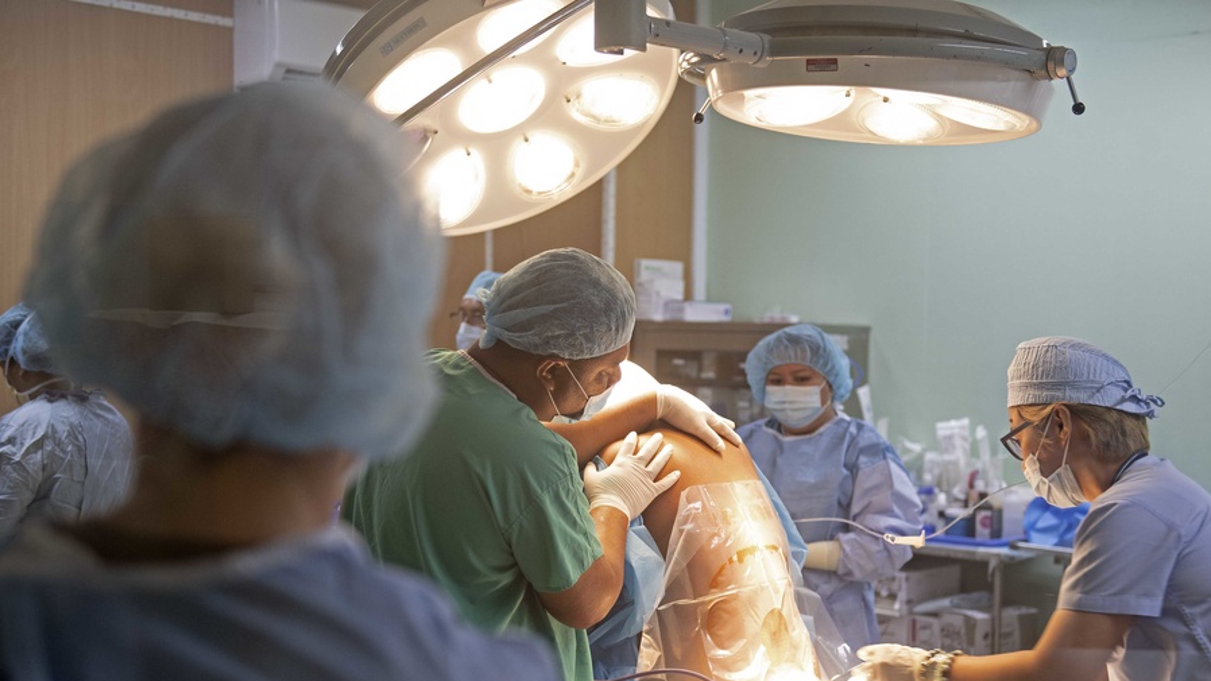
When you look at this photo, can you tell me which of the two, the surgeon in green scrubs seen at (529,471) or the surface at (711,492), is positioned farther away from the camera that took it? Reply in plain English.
Of the surgeon in green scrubs seen at (529,471) and the surface at (711,492), the one sitting further away is the surface at (711,492).
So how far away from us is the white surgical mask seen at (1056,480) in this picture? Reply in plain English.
The range from the camera to the white surgical mask seen at (1056,480) is 2.93 m.
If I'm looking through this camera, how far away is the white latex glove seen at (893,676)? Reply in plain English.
The estimated depth of the white latex glove seen at (893,676) from the camera is 2.86 m.
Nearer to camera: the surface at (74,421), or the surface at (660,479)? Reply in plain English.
In the depth comparison of the surface at (74,421) and the surface at (660,479), the closer one is the surface at (660,479).
